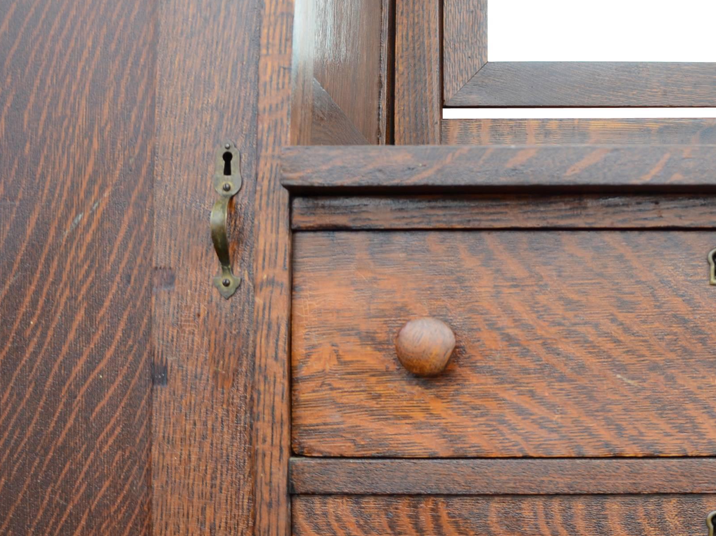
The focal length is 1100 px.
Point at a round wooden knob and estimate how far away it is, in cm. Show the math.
Location: (425, 346)
Opposite edges: (409, 371), (441, 320)
Span in the image = √((441 − 409)² + (371 − 320)²) = 60 px
Actual span ≈ 3.8 cm
Depth = focal length × actual span / span in the image = 1100 × 3.8 / 60 = 69.7 cm
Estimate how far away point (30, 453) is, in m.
0.75
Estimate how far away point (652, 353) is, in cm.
72.0
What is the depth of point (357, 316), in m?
0.73
